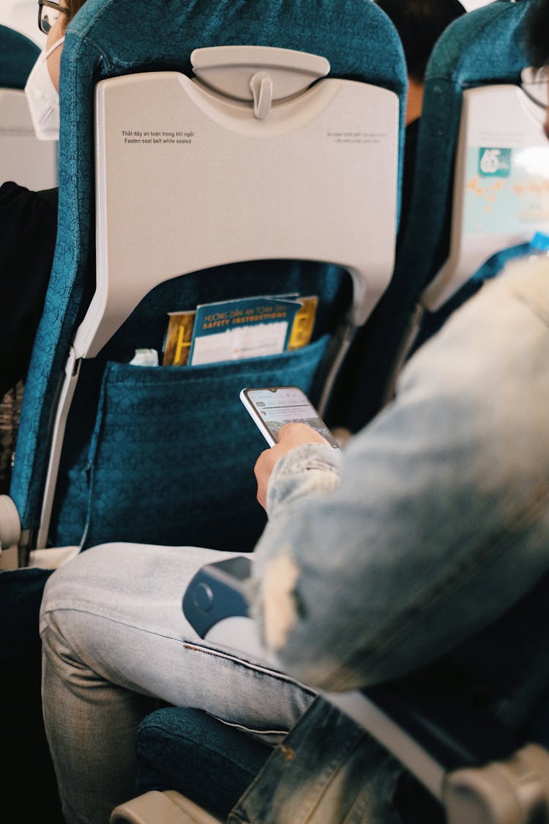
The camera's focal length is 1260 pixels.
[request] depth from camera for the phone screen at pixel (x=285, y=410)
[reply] 1180 mm
